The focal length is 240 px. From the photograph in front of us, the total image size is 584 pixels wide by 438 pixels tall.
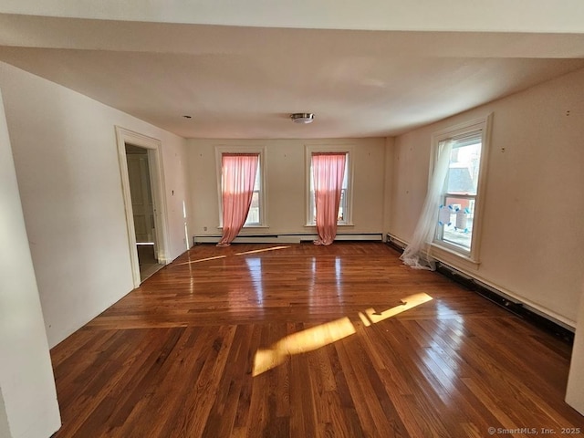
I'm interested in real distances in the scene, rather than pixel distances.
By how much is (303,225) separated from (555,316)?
408cm

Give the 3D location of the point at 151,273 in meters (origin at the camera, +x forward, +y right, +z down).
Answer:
(3.80, -2.21, 0.86)

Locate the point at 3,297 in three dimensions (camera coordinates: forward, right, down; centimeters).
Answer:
(113, -135, 37)

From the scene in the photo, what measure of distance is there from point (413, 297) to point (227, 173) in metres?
4.17

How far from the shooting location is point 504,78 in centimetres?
212

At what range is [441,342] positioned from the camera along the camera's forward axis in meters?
2.09

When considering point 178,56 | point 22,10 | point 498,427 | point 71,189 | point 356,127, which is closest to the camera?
point 22,10

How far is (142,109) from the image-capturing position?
3.01 metres

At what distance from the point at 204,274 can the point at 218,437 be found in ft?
8.61

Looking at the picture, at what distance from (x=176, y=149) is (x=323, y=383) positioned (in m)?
4.63

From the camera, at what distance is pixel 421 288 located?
10.4 ft

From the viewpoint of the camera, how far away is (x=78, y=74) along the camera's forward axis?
199cm

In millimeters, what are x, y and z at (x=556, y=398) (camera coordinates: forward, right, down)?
(1533, 1679, 1140)

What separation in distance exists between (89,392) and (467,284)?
399 cm

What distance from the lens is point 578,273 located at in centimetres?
197

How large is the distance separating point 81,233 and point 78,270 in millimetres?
370

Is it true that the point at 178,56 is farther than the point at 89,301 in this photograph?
No

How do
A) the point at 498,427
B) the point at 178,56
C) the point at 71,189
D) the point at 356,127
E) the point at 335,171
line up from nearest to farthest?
the point at 498,427, the point at 178,56, the point at 71,189, the point at 356,127, the point at 335,171

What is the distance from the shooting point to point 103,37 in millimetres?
1130

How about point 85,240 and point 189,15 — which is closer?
point 189,15

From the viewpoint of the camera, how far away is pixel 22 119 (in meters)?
1.90

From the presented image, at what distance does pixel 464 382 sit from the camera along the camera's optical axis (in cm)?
167

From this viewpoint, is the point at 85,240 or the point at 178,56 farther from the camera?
the point at 85,240
